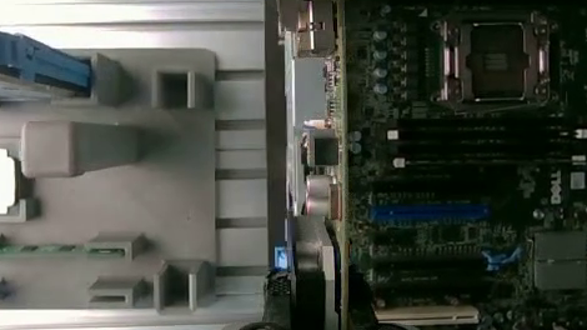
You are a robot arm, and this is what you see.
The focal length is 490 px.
Before I do anything, I need to know how wide the processor socket near column 496, row 53 is. Use a full sentence. Answer: To fit around the processor socket near column 496, row 53, the fingers should spread 84 mm.
Tell me the distance between the camera and the processor socket near column 496, row 53. Use a full sentence. Answer: In camera coordinates, the processor socket near column 496, row 53 has a depth of 383 mm.
